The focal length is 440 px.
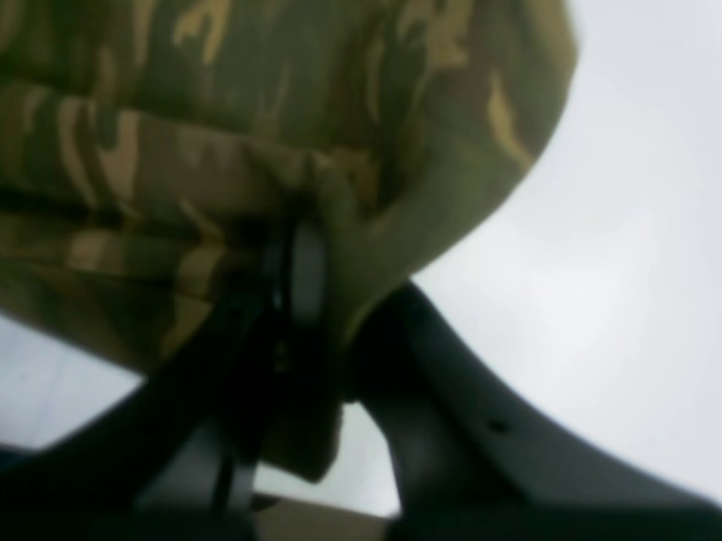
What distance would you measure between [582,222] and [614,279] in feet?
0.10

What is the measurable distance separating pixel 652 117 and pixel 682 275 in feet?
0.24

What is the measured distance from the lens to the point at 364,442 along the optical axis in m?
0.20

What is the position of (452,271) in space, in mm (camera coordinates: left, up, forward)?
(-41, 0, 199)

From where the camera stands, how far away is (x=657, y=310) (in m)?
0.21

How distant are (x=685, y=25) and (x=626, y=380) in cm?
16.0

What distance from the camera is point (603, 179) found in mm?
201

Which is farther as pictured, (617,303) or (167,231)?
(617,303)

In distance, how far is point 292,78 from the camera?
14.5 centimetres

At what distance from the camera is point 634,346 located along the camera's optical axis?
211 millimetres

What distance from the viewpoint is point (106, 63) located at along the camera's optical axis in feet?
0.45

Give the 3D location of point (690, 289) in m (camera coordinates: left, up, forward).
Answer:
(-0.151, -0.009, 0.211)

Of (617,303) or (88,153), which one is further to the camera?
(617,303)

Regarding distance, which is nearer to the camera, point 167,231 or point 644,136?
point 167,231

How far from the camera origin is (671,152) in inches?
8.02

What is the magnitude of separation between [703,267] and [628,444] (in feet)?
0.29

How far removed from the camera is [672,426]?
0.712ft

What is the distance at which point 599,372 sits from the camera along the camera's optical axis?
211 millimetres

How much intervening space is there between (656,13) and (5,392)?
1.041ft

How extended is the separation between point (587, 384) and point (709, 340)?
0.06 meters

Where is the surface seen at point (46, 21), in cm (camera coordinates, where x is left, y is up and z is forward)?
(10.2, 8.1, 13.3)
